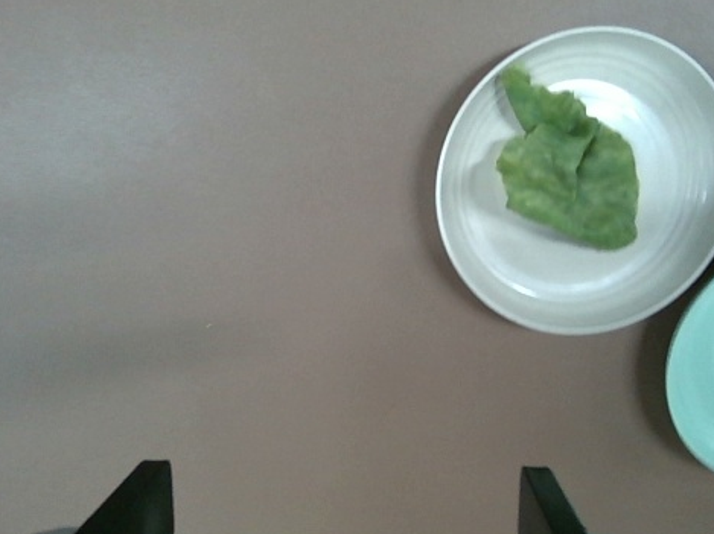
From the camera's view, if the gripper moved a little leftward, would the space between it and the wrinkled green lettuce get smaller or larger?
Larger.
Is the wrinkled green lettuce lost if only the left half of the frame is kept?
Yes.
